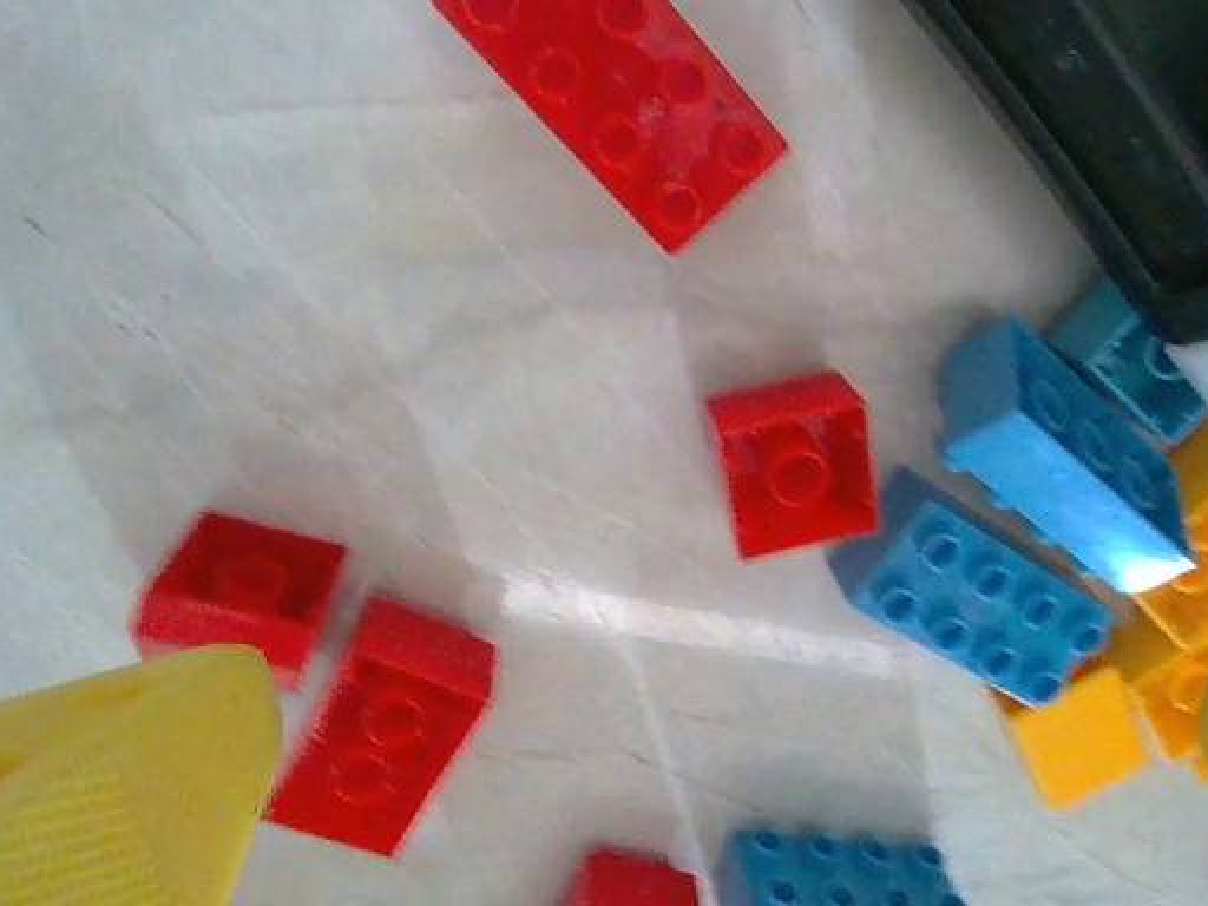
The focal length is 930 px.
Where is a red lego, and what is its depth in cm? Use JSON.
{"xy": [553, 3], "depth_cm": 16.3}
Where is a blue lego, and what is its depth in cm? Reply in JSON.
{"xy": [1119, 357], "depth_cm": 20.3}
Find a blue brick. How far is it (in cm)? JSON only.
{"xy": [937, 576], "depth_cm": 21.4}
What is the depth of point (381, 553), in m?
0.209
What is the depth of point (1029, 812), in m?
0.269
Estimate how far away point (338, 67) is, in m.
0.177
